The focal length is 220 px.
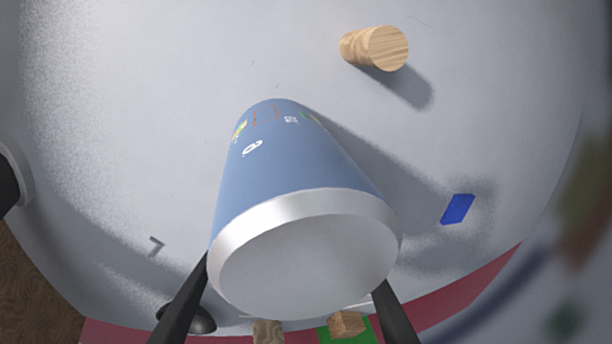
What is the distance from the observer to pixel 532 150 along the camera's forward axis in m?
0.266

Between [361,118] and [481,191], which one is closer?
[361,118]

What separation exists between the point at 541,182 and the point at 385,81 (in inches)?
23.30

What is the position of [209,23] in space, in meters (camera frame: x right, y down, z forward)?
(-0.064, -0.098, 0.116)

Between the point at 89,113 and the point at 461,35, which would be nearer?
the point at 89,113

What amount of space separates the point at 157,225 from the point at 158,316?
0.169 metres

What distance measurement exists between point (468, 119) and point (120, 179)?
0.353 m

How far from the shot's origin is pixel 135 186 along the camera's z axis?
0.520 ft

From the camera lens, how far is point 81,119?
11.7 cm

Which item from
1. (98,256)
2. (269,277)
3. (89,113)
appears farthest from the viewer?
(98,256)

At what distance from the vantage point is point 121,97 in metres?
0.122

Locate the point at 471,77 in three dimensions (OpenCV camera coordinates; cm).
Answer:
(17.1, -9.7, 17.3)

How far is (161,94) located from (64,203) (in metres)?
0.189

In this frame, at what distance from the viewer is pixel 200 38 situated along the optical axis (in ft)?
0.392

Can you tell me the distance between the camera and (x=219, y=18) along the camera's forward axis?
0.116 meters

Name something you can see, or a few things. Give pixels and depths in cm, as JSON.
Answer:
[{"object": "cylinder", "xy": [375, 48], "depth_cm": 10.4}, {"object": "hex key", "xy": [154, 247], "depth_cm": 19.0}, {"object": "can", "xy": [296, 220], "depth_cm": 4.9}, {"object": "block", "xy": [345, 324], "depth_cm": 31.7}, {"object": "tile", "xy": [457, 208], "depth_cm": 25.5}]

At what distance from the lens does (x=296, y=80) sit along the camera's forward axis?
0.149m

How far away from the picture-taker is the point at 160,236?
18.9 centimetres
